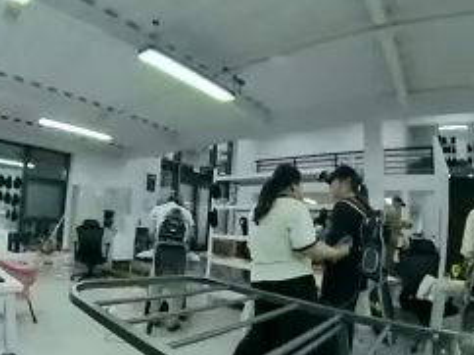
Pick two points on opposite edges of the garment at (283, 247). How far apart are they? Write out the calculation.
True size ≈ 47.2 cm
Edges: (283, 199), (283, 279)
Size in pixels = 279 - 199 = 80 px
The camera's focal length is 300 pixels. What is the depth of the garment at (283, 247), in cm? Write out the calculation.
Depth = focal length · true size / size in pixels = 300 · 47.2 / 80 = 177.0 cm
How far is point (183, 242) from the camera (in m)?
2.948
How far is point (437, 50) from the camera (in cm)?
215.6
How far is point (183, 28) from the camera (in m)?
2.525
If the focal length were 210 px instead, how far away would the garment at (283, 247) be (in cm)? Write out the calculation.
Depth = focal length · true size / size in pixels = 210 · 47.2 / 80 = 123.9 cm
